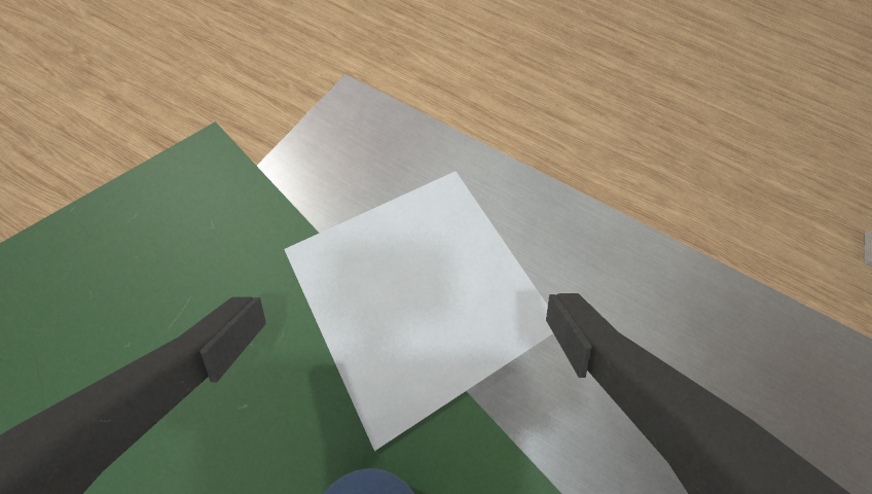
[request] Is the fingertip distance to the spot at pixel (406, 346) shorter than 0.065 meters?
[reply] yes
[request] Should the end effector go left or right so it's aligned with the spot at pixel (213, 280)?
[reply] From the hand's current position, the spot at pixel (213, 280) is to the left.
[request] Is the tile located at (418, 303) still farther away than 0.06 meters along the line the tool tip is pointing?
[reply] no
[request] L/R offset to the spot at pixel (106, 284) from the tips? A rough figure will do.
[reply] The left/right gap between the gripper fingers and the spot at pixel (106, 284) measures 0.13 meters left.
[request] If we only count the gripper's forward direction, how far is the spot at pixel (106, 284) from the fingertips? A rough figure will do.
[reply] Ignoring sideways offset, the spot at pixel (106, 284) is ahead of the fingertips along the tool axis by 0.03 meters.
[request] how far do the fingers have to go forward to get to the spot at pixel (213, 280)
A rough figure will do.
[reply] In the gripper's forward direction, the gap from the tips to the spot at pixel (213, 280) measures 0.03 meters.
